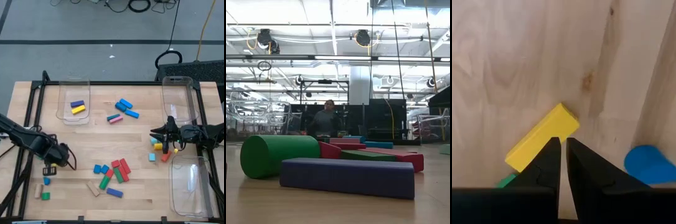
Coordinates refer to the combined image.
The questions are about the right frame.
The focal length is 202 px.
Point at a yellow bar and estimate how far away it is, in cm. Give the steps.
Position in the image: (538, 140)
Endpoints: (513, 168), (571, 112)
Apparent size = sqrt((571 - 513)^2 + (168 - 112)^2) = 81 px
True size: about 7.2 cm
Depth = focal length * true size / apparent size = 202 * 7.2 / 81 = 18.0 cm
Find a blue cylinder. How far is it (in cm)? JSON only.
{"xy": [651, 165], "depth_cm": 16.3}
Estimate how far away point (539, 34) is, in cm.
15.3
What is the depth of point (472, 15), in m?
0.15
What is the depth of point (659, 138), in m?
0.19
